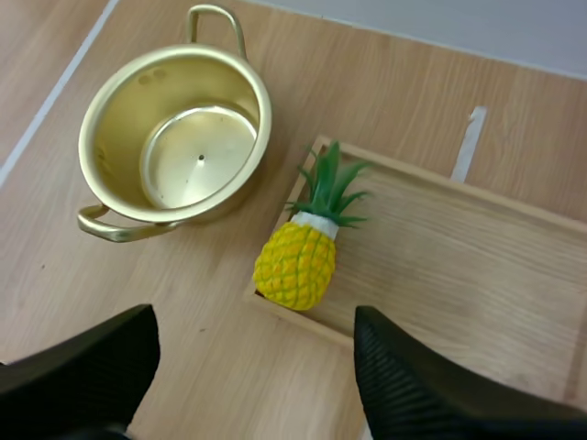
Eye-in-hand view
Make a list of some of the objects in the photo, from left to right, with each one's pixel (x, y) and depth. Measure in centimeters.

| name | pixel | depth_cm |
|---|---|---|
| gold metal pot | [178, 135] | 36.6 |
| yellow toy pineapple | [294, 269] | 25.0 |
| wooden tray | [496, 286] | 28.3 |

